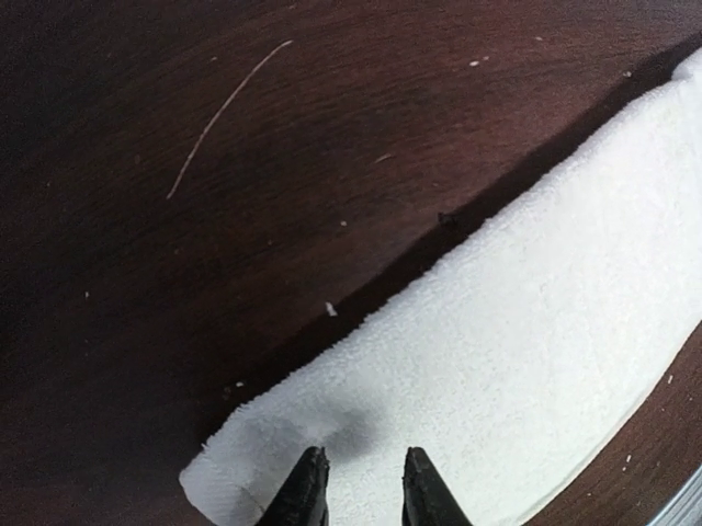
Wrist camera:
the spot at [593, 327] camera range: 12.7 centimeters.
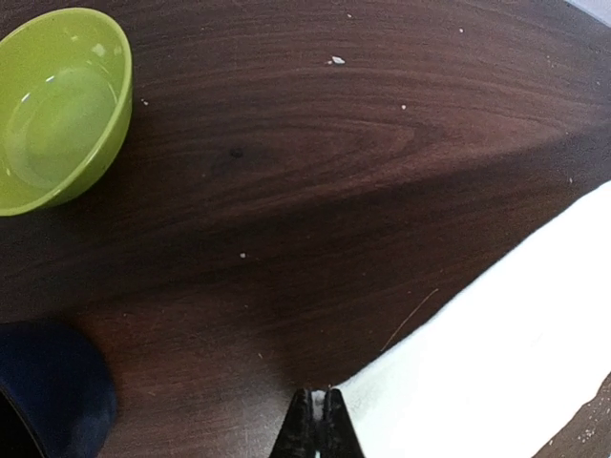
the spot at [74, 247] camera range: 14.8 centimeters.
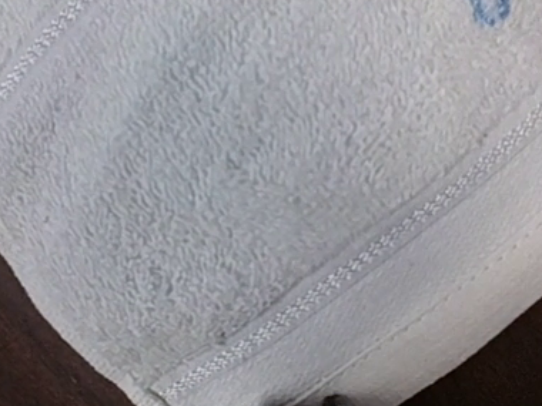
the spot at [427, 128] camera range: 8.1 centimeters.
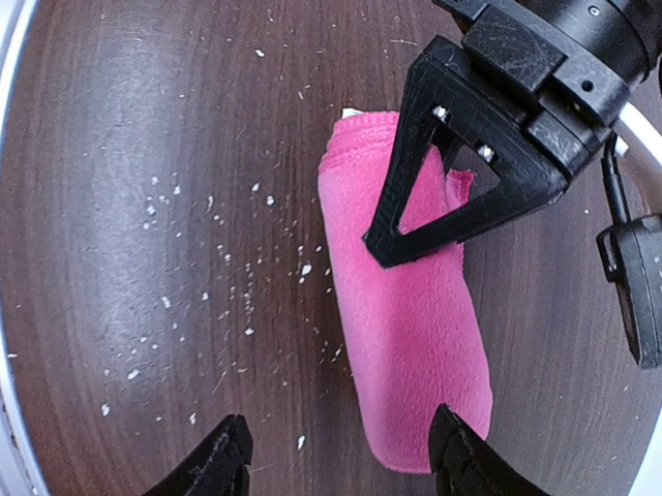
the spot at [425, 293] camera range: 13.3 centimeters.
